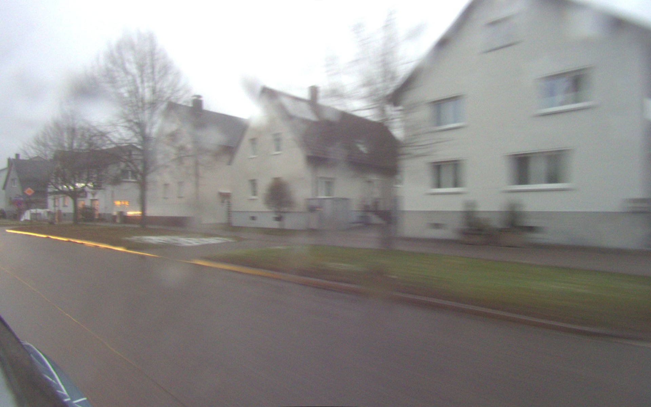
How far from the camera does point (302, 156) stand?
20.6 metres

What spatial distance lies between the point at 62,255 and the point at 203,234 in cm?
659

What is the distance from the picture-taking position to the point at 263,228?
72.0 feet

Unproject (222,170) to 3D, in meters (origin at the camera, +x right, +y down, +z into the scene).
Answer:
(-8.64, -2.72, 29.83)

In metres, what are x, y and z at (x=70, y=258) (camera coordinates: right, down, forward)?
(-7.66, 1.68, 10.36)

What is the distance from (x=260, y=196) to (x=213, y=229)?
3.75 meters

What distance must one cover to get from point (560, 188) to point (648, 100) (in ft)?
11.0

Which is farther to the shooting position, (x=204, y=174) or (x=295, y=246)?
(x=204, y=174)

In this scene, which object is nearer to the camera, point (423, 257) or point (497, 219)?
point (423, 257)

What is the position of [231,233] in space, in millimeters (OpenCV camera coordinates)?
(-4845, 1664, 18401)

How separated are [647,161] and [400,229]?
10.4m

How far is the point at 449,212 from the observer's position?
14406 millimetres

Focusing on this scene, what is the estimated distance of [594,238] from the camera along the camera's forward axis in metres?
11.1

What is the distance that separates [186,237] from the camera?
52.0 feet

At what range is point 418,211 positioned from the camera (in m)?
15.3

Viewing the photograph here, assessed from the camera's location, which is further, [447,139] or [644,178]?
[447,139]

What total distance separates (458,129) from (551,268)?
8.24 metres

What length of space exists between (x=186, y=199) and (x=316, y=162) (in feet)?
44.3

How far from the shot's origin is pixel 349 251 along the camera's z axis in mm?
9455

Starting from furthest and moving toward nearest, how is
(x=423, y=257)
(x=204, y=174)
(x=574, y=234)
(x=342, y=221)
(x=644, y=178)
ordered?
1. (x=204, y=174)
2. (x=342, y=221)
3. (x=574, y=234)
4. (x=644, y=178)
5. (x=423, y=257)

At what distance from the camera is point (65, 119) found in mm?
26834

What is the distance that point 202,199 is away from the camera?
28.5 meters

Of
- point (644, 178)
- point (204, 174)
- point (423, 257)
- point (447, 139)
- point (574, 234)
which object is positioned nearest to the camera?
point (423, 257)
